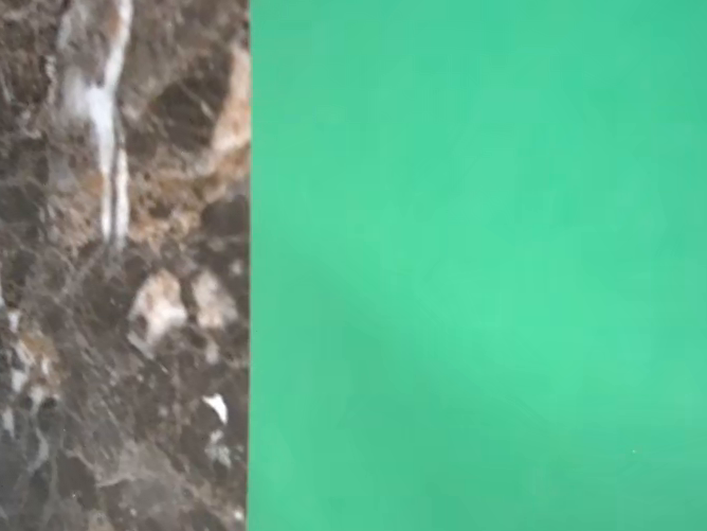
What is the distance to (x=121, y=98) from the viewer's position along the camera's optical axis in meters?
0.134

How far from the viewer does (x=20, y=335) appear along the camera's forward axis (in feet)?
0.504

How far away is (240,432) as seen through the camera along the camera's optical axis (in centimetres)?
10.9

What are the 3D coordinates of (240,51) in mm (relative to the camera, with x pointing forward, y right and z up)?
(115, -18, 31)

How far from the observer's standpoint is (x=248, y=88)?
11.3 centimetres

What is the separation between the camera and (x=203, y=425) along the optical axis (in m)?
0.115

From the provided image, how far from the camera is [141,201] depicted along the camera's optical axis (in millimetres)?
129

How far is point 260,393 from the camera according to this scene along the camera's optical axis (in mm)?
99

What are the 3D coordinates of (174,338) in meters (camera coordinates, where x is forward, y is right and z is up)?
(0.121, -0.031, -0.012)

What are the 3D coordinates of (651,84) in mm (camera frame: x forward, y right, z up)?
(61, 21, 12)

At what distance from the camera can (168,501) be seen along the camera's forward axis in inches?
4.69

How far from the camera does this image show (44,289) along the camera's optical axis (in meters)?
0.148
